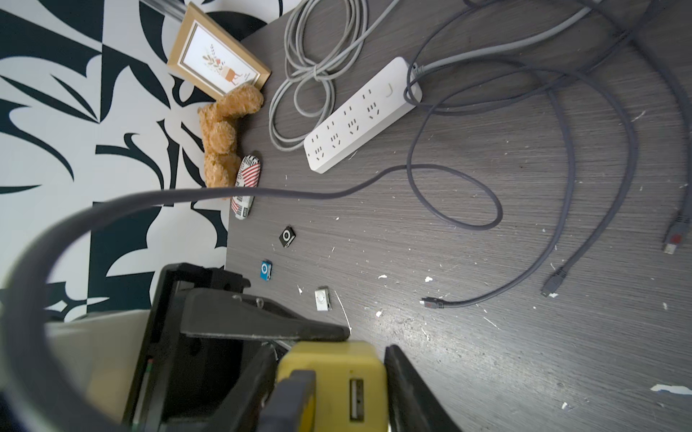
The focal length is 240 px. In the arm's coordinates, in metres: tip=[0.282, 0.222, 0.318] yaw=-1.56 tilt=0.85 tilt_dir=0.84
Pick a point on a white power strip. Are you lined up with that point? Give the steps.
White power strip: pixel (378, 105)
Going straight down, the gripper lands at: (334, 356)
Offset right in the image ~ -0.127 m (measured parallel to the ground, though from here the point appears right of the landing spot)
Offset up in the image ~ 0.242 m
Image right, in the arm's axes = (cos(yaw), sin(yaw)) = (cos(-1.56), sin(-1.56)) = (0.011, -1.000)
Image up, in the arm's axes = (-sin(yaw), cos(yaw)) = (1.000, 0.011)
Move = offset right * image right + offset up * image up = -0.127 * (0.011, -1.000) + 0.242 * (1.000, 0.011) = (0.241, 0.130) m
New position = tip + move = (0.282, 0.222) + (0.241, 0.130) = (0.523, 0.352) m
Distance to move = sqrt(0.241**2 + 0.130**2) = 0.274 m
Lined up (within 0.02 m)? 0.274 >= 0.02, so no
